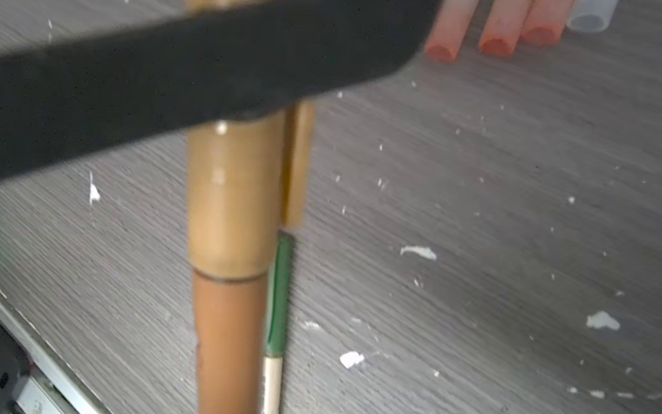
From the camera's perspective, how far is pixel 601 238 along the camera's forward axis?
21.5 centimetres

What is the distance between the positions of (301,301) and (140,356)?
0.107 meters

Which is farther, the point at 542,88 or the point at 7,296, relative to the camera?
the point at 7,296

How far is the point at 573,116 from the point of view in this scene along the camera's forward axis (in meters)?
0.224

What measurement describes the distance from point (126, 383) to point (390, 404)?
0.506 feet

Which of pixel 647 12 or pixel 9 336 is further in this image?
pixel 9 336

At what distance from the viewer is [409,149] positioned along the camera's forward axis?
0.233 m

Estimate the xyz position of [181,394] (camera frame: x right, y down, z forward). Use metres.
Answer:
(-0.088, 0.103, 0.233)

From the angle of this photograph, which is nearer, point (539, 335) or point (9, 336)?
point (539, 335)

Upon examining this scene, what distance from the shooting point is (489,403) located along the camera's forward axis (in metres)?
0.211

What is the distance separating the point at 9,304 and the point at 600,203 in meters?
0.352

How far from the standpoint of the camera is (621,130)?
22.0cm

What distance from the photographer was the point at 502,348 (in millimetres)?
214

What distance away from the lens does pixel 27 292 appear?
0.260 m

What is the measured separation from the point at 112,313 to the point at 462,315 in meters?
0.200

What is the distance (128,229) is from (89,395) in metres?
0.104

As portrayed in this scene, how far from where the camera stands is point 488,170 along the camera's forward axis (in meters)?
0.225

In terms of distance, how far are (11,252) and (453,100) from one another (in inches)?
11.84

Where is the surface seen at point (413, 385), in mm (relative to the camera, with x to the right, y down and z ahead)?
(37, 81, 216)

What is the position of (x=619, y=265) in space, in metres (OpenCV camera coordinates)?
(0.116, 0.024, 0.213)

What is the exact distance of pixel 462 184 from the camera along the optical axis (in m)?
0.226
